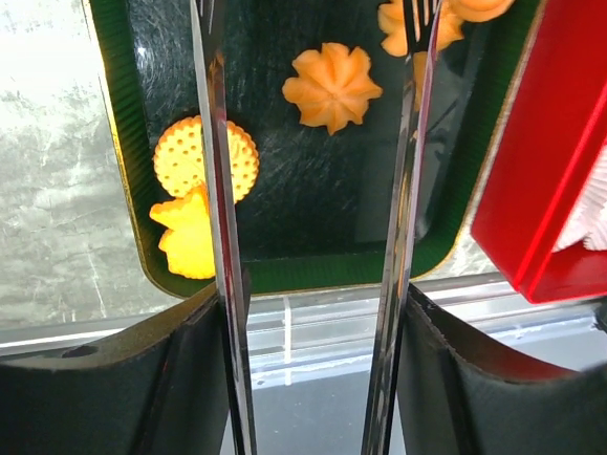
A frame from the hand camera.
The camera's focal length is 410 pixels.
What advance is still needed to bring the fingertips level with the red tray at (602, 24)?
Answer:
0.098 metres
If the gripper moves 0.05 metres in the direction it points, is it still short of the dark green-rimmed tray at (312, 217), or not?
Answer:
yes
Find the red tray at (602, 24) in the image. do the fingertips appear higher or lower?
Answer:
lower
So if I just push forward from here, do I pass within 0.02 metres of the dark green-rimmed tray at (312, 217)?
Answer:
no
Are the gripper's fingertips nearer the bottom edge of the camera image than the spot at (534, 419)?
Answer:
no
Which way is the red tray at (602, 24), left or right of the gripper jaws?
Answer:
right
